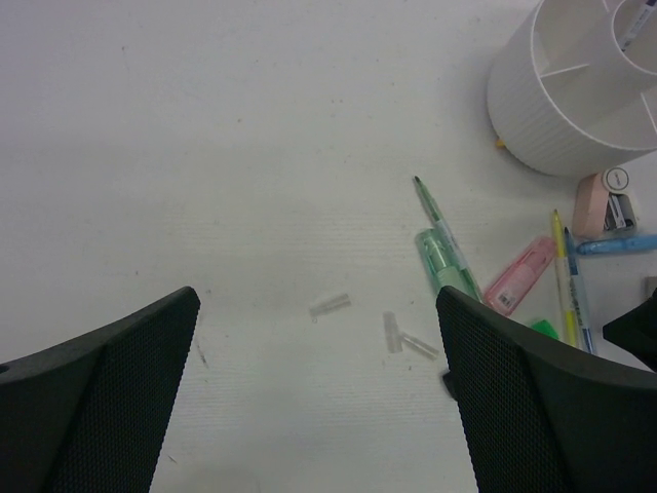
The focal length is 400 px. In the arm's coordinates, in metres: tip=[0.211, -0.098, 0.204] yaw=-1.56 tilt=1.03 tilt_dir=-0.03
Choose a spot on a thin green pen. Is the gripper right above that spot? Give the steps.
Thin green pen: pixel (427, 200)
Where the gripper would land: (306, 321)
Error right in the image ≈ 0.107 m
Error up in the image ≈ 0.107 m
Image right, in the arm's axes = (cos(yaw), sin(yaw)) = (cos(-1.56), sin(-1.56)) = (0.011, -1.000)
Image up, in the arm's axes = (-sin(yaw), cos(yaw)) = (1.000, 0.011)
Move = error right · image right + error up · image up = 0.107 · (0.011, -1.000) + 0.107 · (1.000, 0.011) = (0.108, -0.106) m
New position = tip + move = (0.211, -0.098) + (0.108, -0.106) = (0.319, -0.204) m
Distance to move = √(0.108² + (-0.106)²) = 0.151 m
Lined up (within 0.02 m)? 0.151 ≥ 0.02, so no
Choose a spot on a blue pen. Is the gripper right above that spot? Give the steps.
Blue pen: pixel (578, 293)
Where the gripper would land: (306, 321)
Error right in the image ≈ 0.248 m
Error up in the image ≈ 0.025 m
Image right, in the arm's axes = (cos(yaw), sin(yaw)) = (cos(-1.56), sin(-1.56)) = (0.011, -1.000)
Image up, in the arm's axes = (-sin(yaw), cos(yaw)) = (1.000, 0.011)
Move = error right · image right + error up · image up = 0.248 · (0.011, -1.000) + 0.025 · (1.000, 0.011) = (0.028, -0.248) m
New position = tip + move = (0.211, -0.098) + (0.028, -0.248) = (0.239, -0.346) m
Distance to move = √(0.028² + (-0.248)²) = 0.250 m
Lined up (within 0.02 m)? 0.250 ≥ 0.02, so no
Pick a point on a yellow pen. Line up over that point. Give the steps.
Yellow pen: pixel (557, 228)
Where the gripper would land: (306, 321)
Error right in the image ≈ 0.231 m
Error up in the image ≈ 0.085 m
Image right, in the arm's axes = (cos(yaw), sin(yaw)) = (cos(-1.56), sin(-1.56)) = (0.011, -1.000)
Image up, in the arm's axes = (-sin(yaw), cos(yaw)) = (1.000, 0.011)
Move = error right · image right + error up · image up = 0.231 · (0.011, -1.000) + 0.085 · (1.000, 0.011) = (0.088, -0.230) m
New position = tip + move = (0.211, -0.098) + (0.088, -0.230) = (0.299, -0.328) m
Distance to move = √(0.088² + (-0.230)²) = 0.246 m
Lined up already (within 0.02 m)? 0.246 ≥ 0.02, so no
